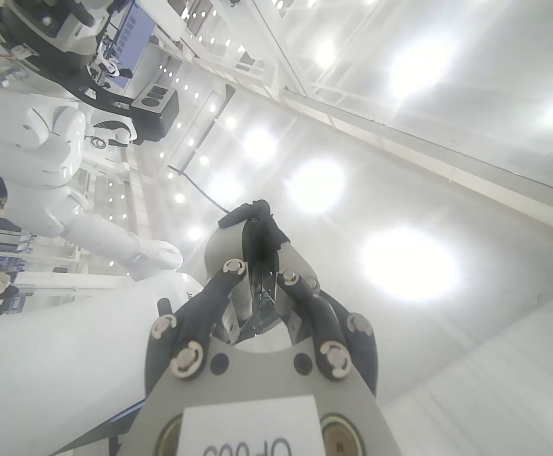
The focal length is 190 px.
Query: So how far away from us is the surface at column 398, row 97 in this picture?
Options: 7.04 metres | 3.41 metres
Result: 3.41 metres
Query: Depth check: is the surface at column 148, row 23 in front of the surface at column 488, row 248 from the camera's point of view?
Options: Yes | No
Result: No
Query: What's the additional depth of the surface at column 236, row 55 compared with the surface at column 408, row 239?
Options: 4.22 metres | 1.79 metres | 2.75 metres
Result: 1.79 metres
